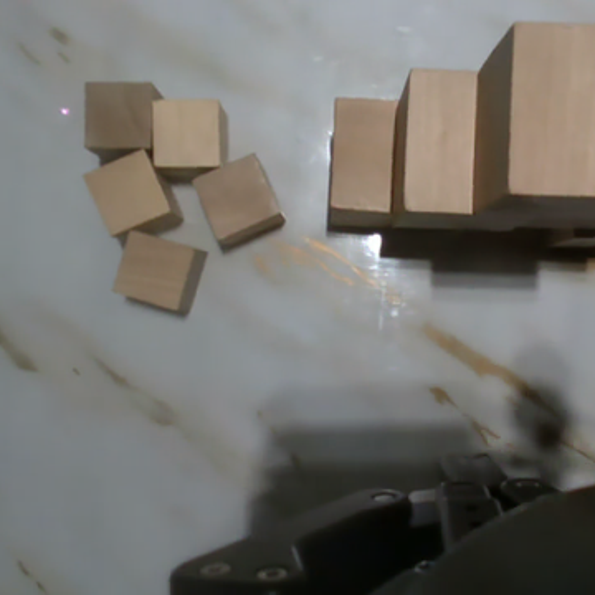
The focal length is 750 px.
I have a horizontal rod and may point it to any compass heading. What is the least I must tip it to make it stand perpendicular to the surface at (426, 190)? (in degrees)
87
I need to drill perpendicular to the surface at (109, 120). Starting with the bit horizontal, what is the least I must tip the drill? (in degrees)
88
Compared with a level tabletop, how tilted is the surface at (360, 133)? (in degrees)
1
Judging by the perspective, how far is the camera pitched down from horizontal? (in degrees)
87
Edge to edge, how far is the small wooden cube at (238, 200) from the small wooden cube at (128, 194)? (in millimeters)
11
